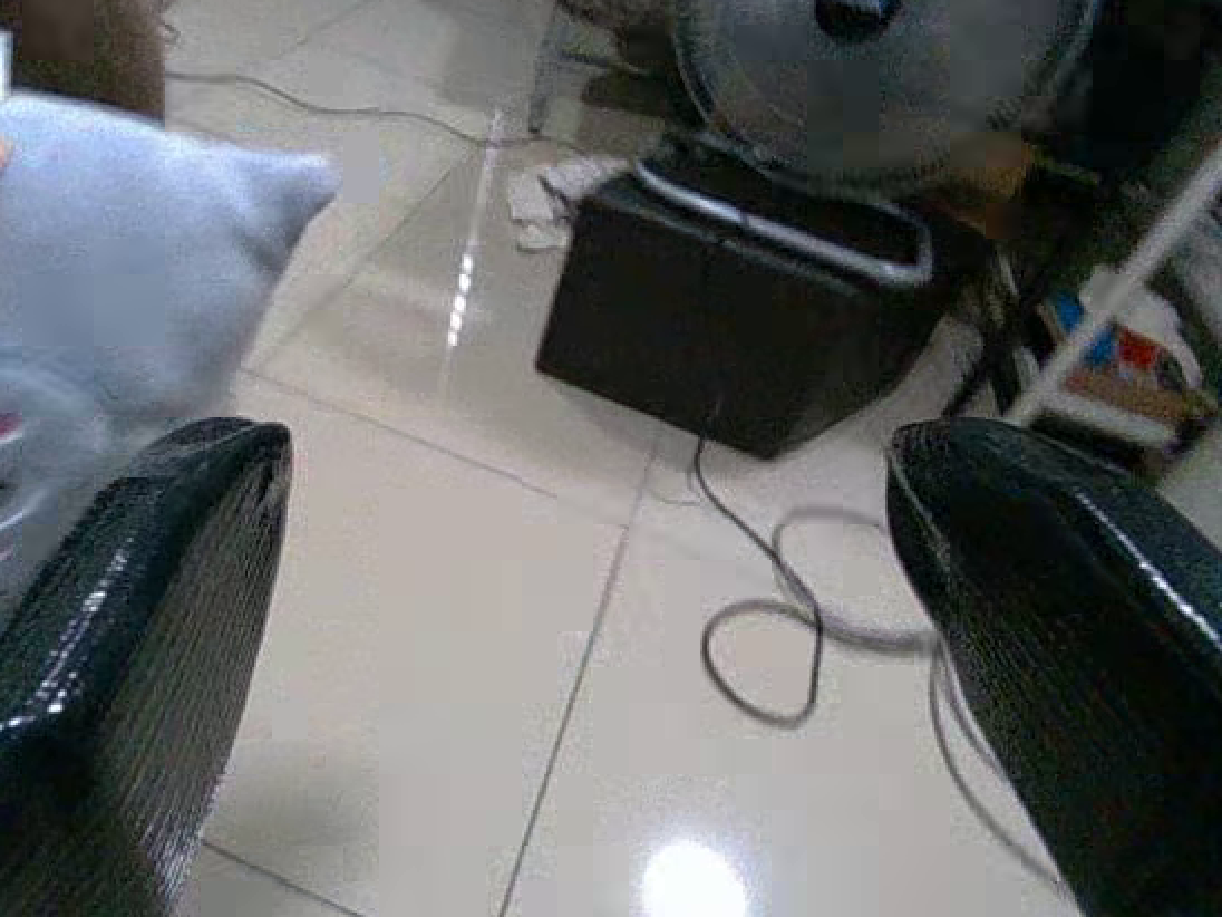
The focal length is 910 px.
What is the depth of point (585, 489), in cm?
115.7
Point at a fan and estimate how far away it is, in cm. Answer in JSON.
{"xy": [886, 7], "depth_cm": 97.1}
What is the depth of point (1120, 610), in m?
0.066
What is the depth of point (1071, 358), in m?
1.303
